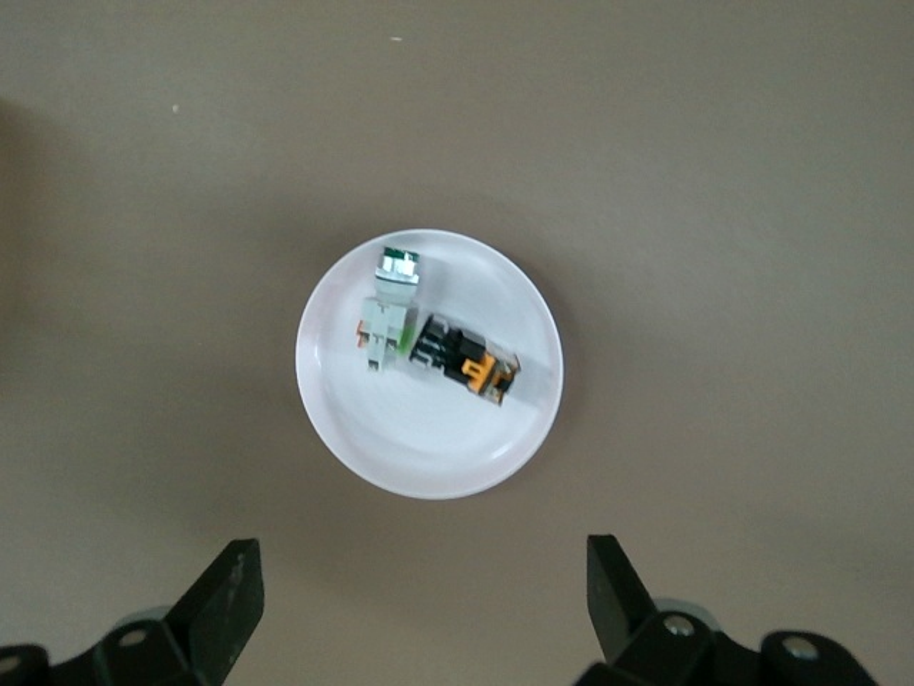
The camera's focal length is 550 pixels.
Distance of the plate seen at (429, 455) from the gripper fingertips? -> It's 23.6 centimetres.
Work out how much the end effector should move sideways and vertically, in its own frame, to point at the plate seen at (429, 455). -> It's 0.9 centimetres left and 4.7 centimetres down in the gripper's frame.
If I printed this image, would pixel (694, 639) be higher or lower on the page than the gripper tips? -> Pixel (694, 639) is lower in the image.
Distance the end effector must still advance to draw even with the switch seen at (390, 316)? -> 19.5 centimetres in the pointing direction.
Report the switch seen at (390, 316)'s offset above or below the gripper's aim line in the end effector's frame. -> It's 5.6 centimetres up.
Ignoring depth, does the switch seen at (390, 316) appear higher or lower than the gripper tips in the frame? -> The switch seen at (390, 316) is higher in the frame.
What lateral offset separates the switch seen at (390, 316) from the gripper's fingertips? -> My estimate is 3.2 centimetres left.
